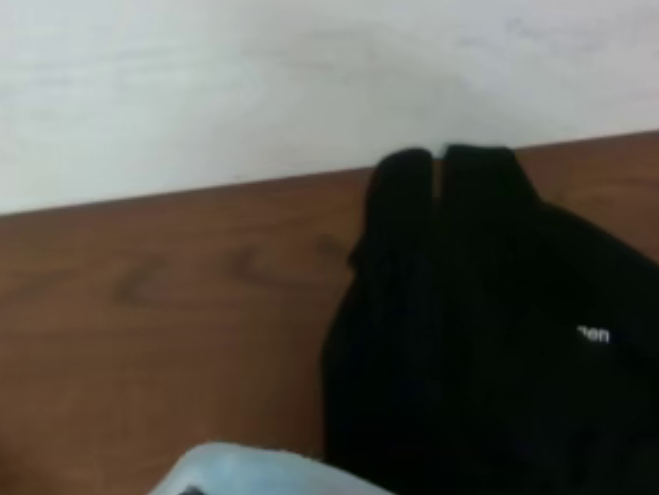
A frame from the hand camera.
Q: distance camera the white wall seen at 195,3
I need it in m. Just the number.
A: 0.484
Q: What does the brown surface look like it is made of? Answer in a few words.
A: Brown wood with visible grain
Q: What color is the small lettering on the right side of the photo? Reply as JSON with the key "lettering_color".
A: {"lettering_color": "white"}
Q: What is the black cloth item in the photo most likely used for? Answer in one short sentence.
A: It looks like a piece of clothing, which is normally worn on the body.
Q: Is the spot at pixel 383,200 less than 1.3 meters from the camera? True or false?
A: true
